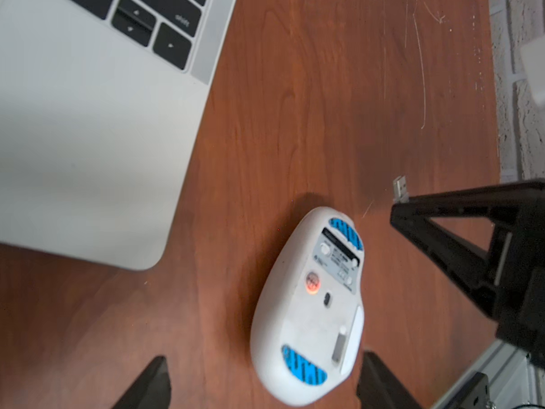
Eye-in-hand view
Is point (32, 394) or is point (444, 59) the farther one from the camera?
It would be point (444, 59).
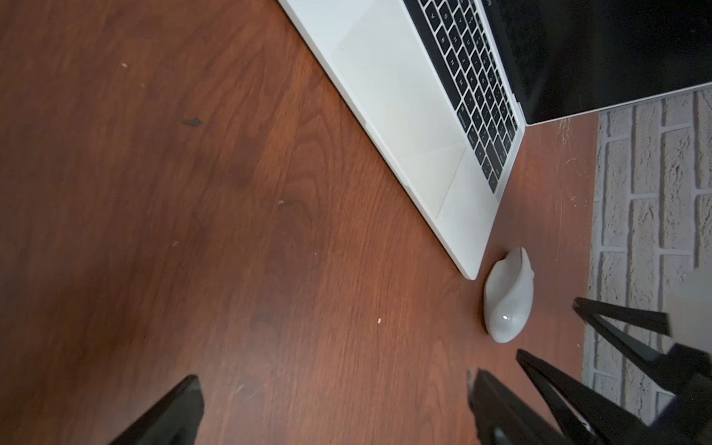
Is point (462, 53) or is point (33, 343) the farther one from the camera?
It would be point (462, 53).
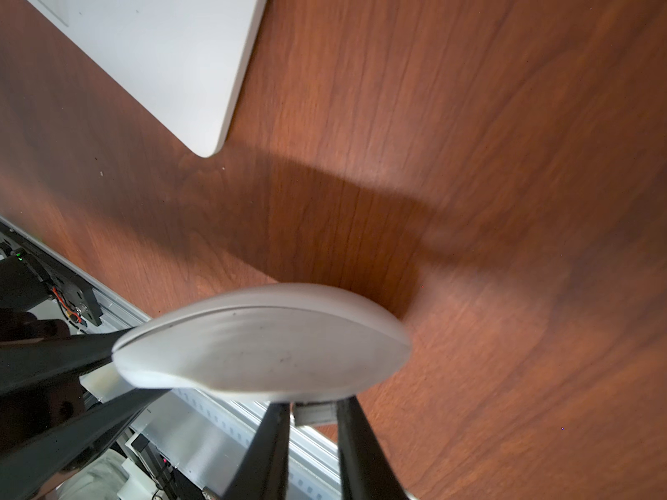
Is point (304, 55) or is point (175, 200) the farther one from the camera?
It would be point (175, 200).
